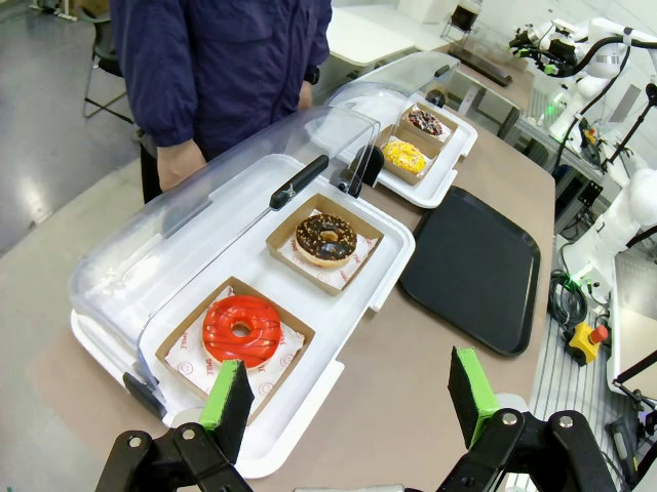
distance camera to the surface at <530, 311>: 60.3 centimeters
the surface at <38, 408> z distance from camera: 91.1 centimeters
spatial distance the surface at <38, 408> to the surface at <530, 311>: 145.7 centimeters
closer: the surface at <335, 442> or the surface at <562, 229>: the surface at <335, 442>
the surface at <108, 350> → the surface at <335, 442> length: 28.2 centimeters
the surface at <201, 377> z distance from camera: 39.3 centimeters
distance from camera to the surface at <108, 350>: 36.2 centimeters
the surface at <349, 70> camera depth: 131.7 centimeters
